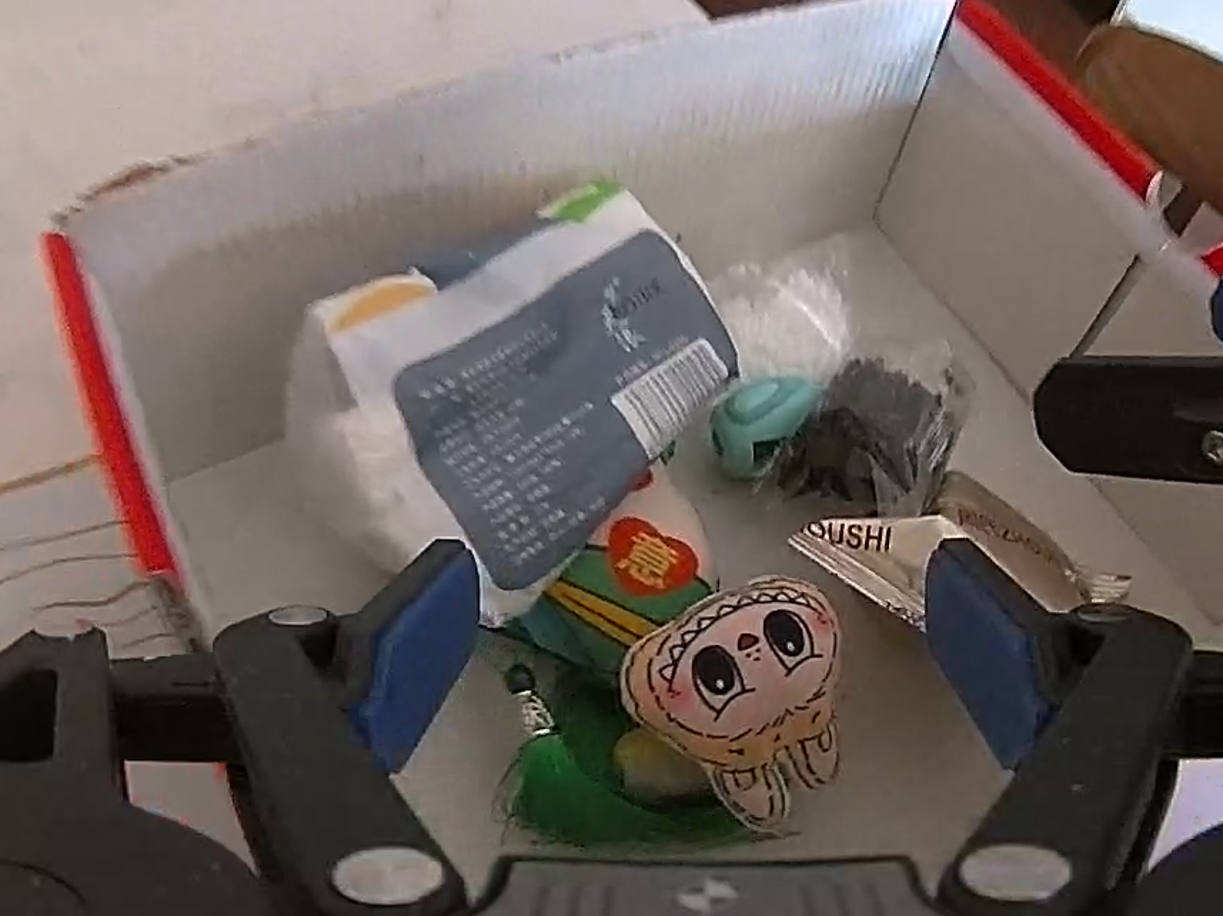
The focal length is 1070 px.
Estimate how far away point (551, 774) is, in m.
0.23
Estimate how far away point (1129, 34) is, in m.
0.53
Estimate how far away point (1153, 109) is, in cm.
53.5
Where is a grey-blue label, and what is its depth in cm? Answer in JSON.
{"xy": [537, 421], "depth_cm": 24.9}
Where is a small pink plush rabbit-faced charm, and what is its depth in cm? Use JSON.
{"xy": [734, 678], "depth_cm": 22.8}
